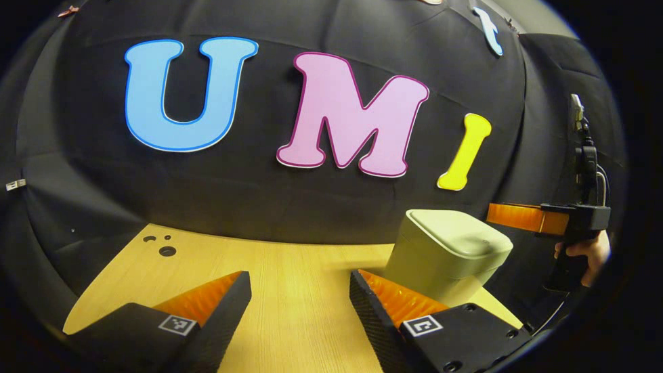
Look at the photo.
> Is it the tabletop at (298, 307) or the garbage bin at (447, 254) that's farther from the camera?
The tabletop.
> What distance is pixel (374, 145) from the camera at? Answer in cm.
Approximately 53.2 cm.
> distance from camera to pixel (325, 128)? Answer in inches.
Approximately 19.0 in.
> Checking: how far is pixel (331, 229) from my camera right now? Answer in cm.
Approximately 63.8 cm.
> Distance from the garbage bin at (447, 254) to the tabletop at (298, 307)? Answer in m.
Approximately 0.334 m.
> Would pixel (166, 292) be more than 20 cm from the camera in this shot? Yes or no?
Yes.
